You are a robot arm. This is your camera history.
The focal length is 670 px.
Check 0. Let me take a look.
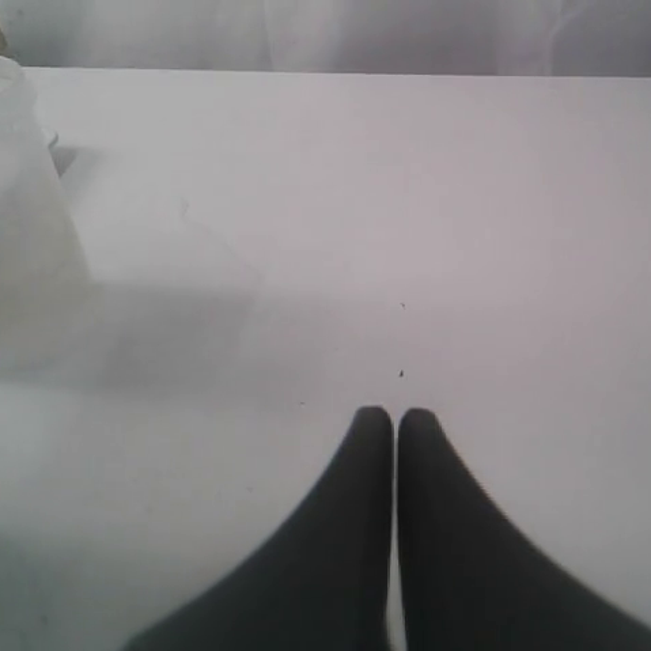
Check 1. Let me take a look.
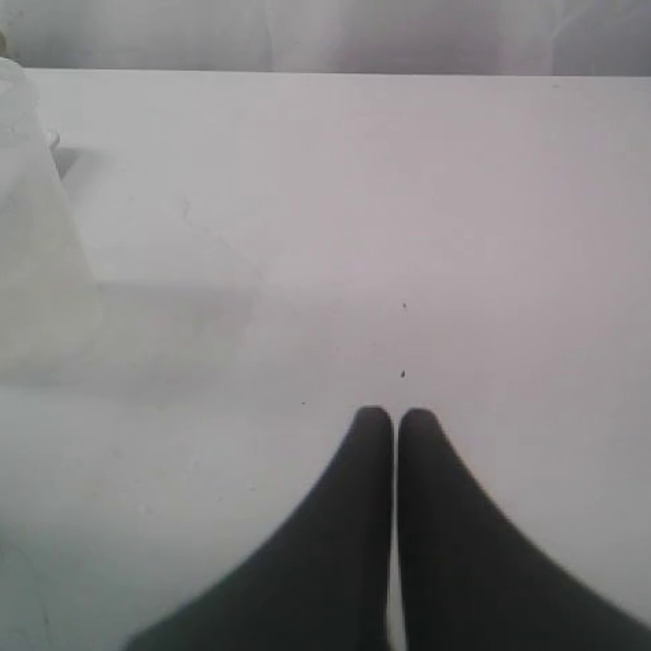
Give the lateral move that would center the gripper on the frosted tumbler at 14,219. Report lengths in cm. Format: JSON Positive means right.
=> {"right_cm": -16.6}
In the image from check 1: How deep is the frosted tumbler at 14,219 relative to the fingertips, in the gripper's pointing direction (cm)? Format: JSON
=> {"value_cm": 19.8}
